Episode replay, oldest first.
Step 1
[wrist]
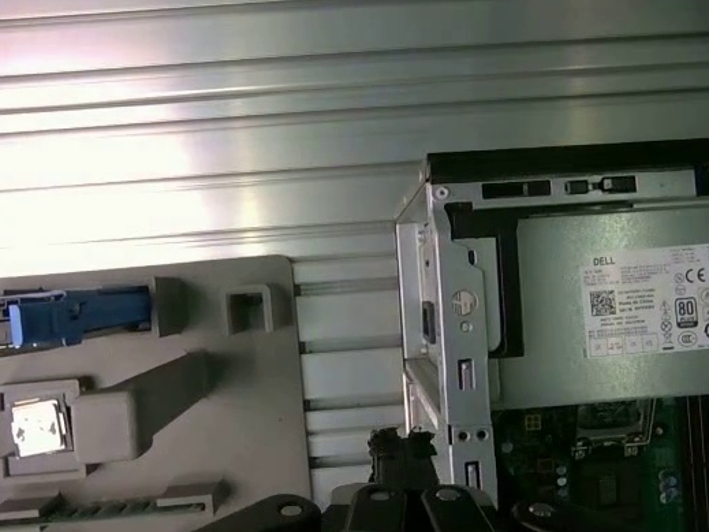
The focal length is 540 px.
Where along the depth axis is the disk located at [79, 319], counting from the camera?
25 centimetres

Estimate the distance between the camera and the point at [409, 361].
35 centimetres

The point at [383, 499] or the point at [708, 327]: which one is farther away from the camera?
The point at [708, 327]

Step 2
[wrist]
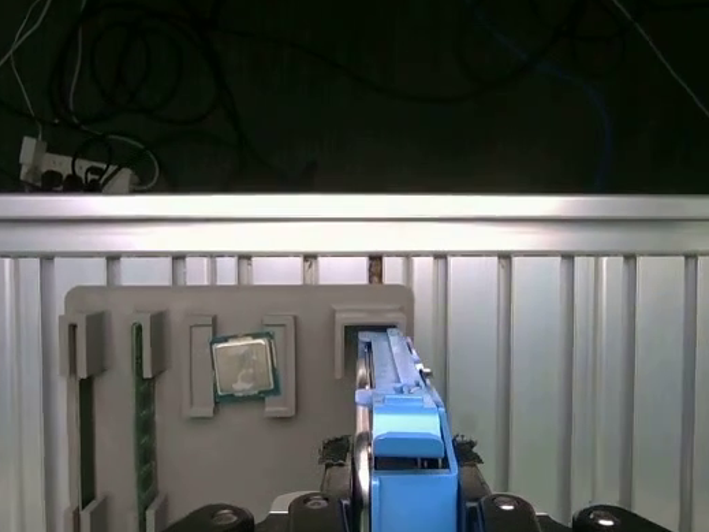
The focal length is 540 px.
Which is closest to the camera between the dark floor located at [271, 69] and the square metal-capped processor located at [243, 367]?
The square metal-capped processor

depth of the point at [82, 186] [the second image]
112 centimetres

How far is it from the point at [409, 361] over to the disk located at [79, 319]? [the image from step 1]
19 centimetres

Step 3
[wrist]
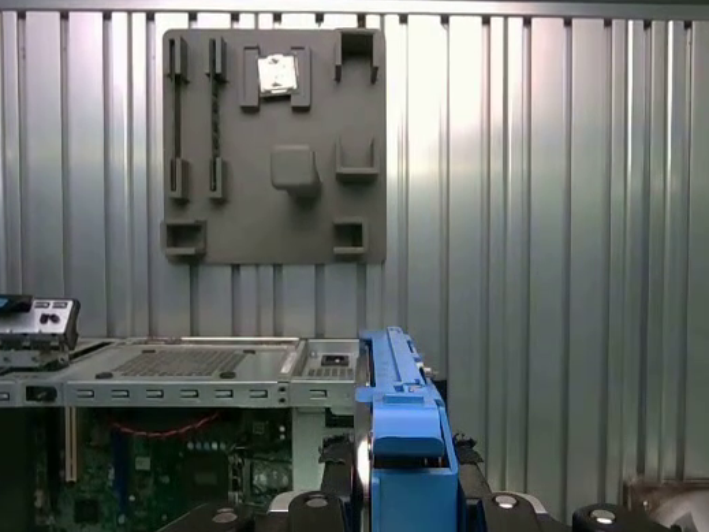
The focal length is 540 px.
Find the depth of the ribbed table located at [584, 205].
52 centimetres

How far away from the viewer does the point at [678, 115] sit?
52 centimetres

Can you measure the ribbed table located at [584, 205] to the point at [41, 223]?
52 centimetres

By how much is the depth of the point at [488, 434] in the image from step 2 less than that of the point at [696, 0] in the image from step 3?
18 centimetres

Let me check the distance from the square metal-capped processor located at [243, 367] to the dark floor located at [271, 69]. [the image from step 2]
97 centimetres

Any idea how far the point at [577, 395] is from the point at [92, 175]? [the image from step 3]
51 centimetres

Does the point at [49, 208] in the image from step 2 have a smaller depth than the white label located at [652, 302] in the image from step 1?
No

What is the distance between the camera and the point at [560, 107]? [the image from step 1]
38 centimetres

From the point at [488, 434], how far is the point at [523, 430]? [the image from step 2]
2 centimetres

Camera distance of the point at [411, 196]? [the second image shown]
33 centimetres

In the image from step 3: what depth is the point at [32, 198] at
51 centimetres

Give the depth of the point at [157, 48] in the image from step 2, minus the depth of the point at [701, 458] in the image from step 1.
80 centimetres

